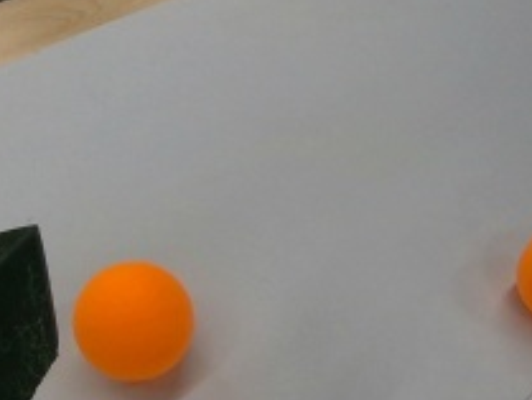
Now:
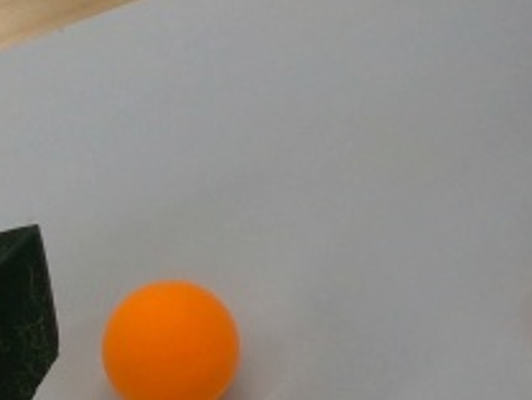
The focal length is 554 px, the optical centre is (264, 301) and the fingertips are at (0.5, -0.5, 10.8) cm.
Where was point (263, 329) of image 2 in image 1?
[224, 307]
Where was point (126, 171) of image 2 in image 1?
[102, 174]
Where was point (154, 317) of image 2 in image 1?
[116, 291]
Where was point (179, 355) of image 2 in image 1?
[138, 322]
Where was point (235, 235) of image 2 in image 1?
[199, 227]
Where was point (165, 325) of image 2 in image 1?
[126, 298]
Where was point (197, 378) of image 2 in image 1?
[155, 346]
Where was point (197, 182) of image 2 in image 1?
[166, 181]
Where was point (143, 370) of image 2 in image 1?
[107, 338]
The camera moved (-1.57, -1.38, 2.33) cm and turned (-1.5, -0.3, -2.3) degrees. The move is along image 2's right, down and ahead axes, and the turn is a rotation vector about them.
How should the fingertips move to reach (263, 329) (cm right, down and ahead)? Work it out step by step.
Same point in image 1: (224, 307)
Lens distortion: small
Corrected for the turn = (224, 307) rotated by (1.5, 0.3, 2.3) degrees = (227, 291)
Shift in y = 291 - 329 = -38 px
Pixels from centre = 291 - 301 = -10 px
Depth = (focal length * move down - pixels from centre * move ahead) / shift = (554 * (-1.38) - (-10) * 2.33) / (-38) = (-764.52 - (-23.3)) / (-38) = -741.22 / (-38) = 19.5 cm
Right of the camera = (x - centre x) * depth / focal length = (263 - 264) * 19.5 / 554 = 0.0 cm
Down from the camera = (y - centre y) * depth / focal length = (329 - 301) * 19.5 / 554 = 1.0 cm
Offset = (right, down, depth) - fingertips = (0.0, 1.0, 19.5) - (0.5, -0.5, 10.8) = (-0.5, 1.5, 8.7) cm
Would closing now pinch that exact spot? no
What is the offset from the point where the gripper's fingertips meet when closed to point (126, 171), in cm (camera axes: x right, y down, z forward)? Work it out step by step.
Same point in image 1: (102, 174)
Lens distortion: small
Corrected for the turn = (102, 174) rotated by (1.5, 0.3, 2.3) degrees = (110, 152)
Shift in y = 152 - 171 = -19 px
Pixels from centre = 152 - 301 = -149 px
Depth = (focal length * move down - pixels from centre * move ahead) / shift = (554 * (-1.38) - (-149) * 2.33) / (-19) = (-764.52 - (-347.17)) / (-19) = -417.35 / (-19) = 22.0 cm
Right of the camera = (x - centre x) * depth / focal length = (126 - 264) * 22.0 / 554 = -5.5 cm
Down from the camera = (y - centre y) * depth / focal length = (171 - 301) * 22.0 / 554 = -5.2 cm
Offset = (right, down, depth) - fingertips = (-5.5, -5.2, 22.0) - (0.5, -0.5, 10.8) = (-6.0, -4.7, 11.2) cm
Would closing now pinch that exact spot? no
